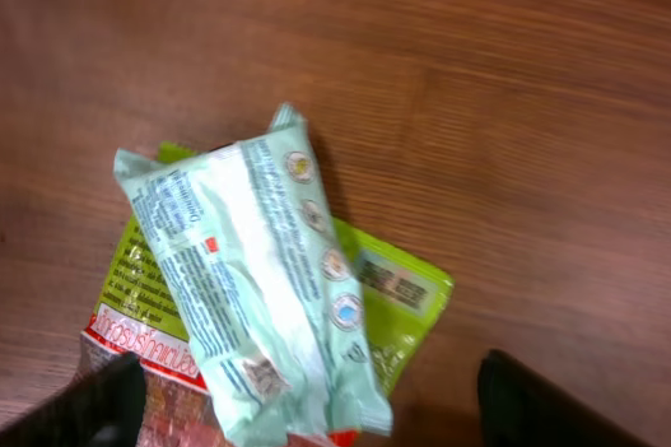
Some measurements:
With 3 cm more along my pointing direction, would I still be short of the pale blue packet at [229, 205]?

Yep

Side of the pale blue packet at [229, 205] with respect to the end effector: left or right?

left

